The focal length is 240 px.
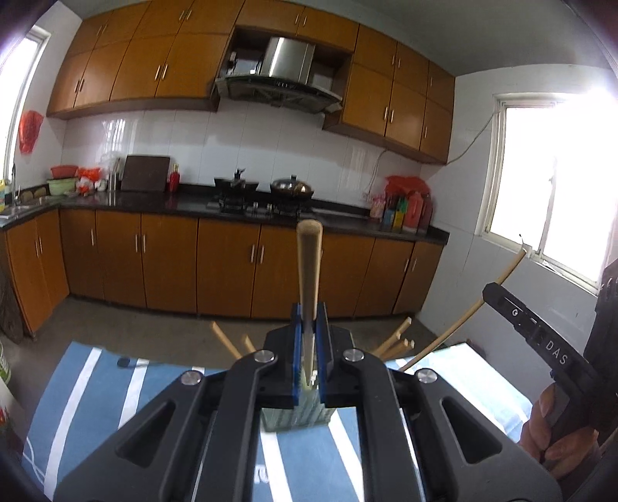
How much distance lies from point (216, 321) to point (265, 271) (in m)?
0.515

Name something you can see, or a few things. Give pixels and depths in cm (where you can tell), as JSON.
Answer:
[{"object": "hood", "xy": [286, 77]}, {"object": "window", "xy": [556, 201]}, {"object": "table run brown cabinets", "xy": [170, 263], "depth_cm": 127.2}, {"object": "stove", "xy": [251, 207], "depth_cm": 148.0}, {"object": "pale green holder", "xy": [294, 419], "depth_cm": 32.3}]

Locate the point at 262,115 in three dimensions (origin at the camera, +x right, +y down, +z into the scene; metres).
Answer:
(-0.357, -1.070, 1.622)

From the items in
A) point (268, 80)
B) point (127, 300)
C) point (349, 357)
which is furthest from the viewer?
point (127, 300)

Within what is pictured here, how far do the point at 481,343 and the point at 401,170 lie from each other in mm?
1706

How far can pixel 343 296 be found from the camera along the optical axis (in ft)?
5.566

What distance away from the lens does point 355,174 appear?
1.983 m

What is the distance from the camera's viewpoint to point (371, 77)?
4.495 ft

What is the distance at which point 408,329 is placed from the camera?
182.6cm

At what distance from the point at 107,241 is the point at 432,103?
267.3cm

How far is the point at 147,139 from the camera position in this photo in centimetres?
141.5

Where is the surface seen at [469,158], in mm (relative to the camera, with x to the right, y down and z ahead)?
(1350, -777, 1534)

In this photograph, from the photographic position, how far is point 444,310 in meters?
1.736

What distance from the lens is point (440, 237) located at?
1.837 metres

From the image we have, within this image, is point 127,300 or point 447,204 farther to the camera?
point 447,204

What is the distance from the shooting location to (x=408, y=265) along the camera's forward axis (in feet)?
5.762

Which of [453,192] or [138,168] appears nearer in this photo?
[138,168]

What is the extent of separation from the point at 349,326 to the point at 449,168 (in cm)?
162.8
